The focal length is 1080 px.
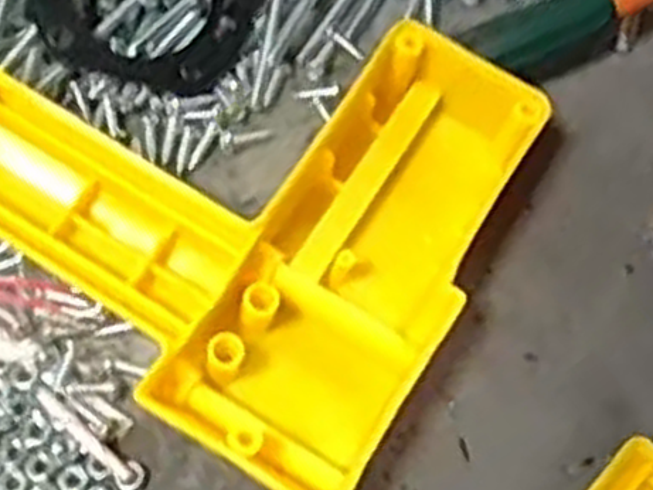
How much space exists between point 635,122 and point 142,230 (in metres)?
0.132

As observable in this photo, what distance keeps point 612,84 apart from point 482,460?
11.1 centimetres

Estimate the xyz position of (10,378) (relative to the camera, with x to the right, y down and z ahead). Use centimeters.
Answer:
(-7.5, 3.2, 25.0)

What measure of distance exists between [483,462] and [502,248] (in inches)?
2.18

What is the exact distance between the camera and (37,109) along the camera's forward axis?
0.243m

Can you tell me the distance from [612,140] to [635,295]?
0.146 ft

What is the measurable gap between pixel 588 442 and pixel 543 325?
3.0 cm

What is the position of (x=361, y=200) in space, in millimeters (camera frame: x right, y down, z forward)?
(8, -11, 263)

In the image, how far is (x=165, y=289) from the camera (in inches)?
9.42

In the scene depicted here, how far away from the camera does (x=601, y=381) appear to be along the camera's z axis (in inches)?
9.98

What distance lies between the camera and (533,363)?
0.256m

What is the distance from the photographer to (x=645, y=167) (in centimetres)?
28.0

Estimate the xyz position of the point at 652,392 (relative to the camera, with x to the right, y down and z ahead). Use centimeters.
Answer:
(7.4, 3.4, 25.1)

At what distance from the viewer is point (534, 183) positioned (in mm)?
280

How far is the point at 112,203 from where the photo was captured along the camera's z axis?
0.242m

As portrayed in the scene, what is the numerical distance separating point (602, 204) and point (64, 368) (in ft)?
0.455

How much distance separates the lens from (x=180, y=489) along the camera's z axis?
0.240 m

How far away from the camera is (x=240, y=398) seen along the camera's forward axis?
0.789 ft
